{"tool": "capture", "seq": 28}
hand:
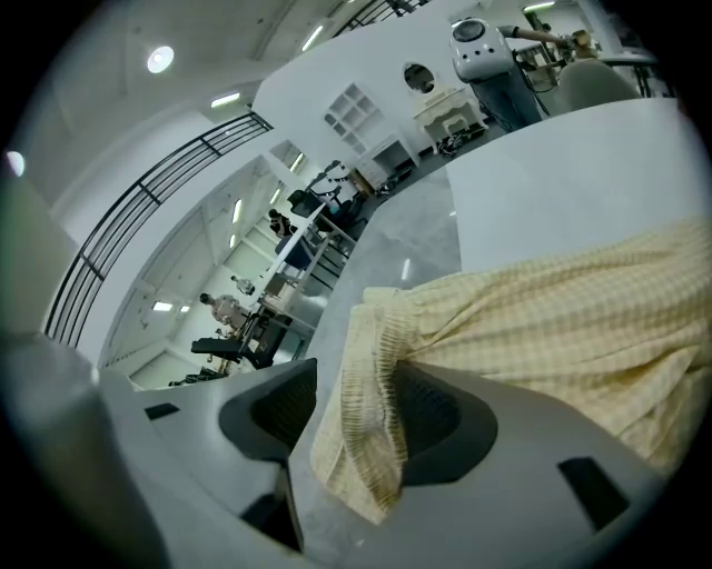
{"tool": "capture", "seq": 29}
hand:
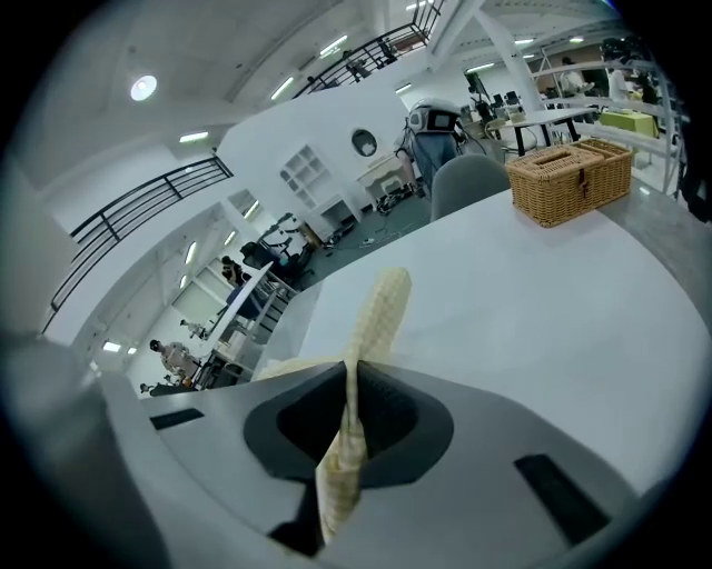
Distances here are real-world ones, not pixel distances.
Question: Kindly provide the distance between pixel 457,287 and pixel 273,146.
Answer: About 14.1ft apart.

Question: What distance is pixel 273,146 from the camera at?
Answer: The camera is 9.2ft from pixel 273,146.

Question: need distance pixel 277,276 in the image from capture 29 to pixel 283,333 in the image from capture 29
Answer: I get 8.2ft.

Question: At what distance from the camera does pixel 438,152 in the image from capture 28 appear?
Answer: Looks like 7.4ft.

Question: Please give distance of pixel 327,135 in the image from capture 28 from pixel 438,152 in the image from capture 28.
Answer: I get 7.4ft.

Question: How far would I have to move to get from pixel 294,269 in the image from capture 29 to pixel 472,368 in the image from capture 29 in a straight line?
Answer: It comes to 9.7ft.

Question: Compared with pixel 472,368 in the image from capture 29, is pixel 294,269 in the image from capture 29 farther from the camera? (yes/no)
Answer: yes

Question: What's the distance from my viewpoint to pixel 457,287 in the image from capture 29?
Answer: It's 0.9ft away.

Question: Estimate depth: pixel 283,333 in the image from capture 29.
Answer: The camera is 1.7ft from pixel 283,333 in the image from capture 29.

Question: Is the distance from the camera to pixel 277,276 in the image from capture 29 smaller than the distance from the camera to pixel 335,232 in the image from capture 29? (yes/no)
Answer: yes

